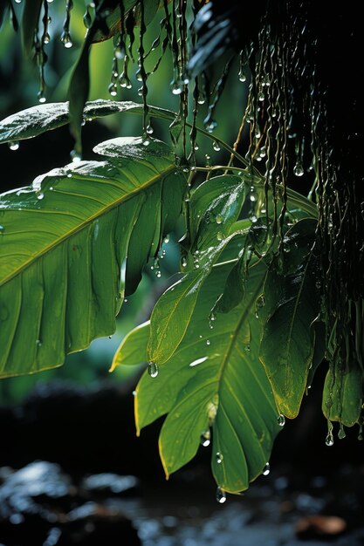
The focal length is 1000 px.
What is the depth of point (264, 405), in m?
1.382
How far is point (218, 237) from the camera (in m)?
1.261
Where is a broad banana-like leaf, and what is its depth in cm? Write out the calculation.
Pixel: (212, 389)
Edge pixels: (212, 270), (224, 490)
Apparent span = sqrt((224 - 212)**2 + (490 - 270)**2) = 220 px
Actual span ~ 30.0 cm
Depth = focal length * actual span / apparent span = 1000 * 30.0 / 220 = 136.4 cm
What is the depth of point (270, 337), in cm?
126.4
